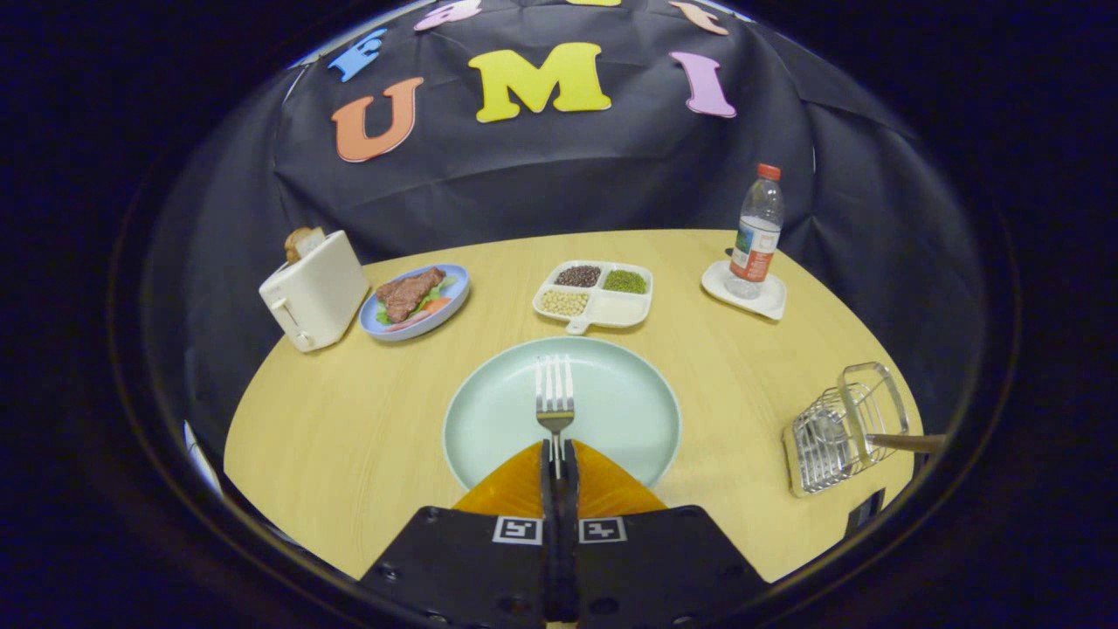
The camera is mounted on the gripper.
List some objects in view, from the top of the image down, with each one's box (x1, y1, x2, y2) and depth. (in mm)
plastic water bottle: [724, 163, 784, 300]; 281 mm
white divided tray: [533, 260, 653, 335]; 371 mm
white saucer: [701, 260, 787, 321]; 351 mm
blue plate: [358, 264, 469, 342]; 419 mm
steak: [377, 267, 445, 323]; 397 mm
light green plate: [443, 336, 681, 489]; 240 mm

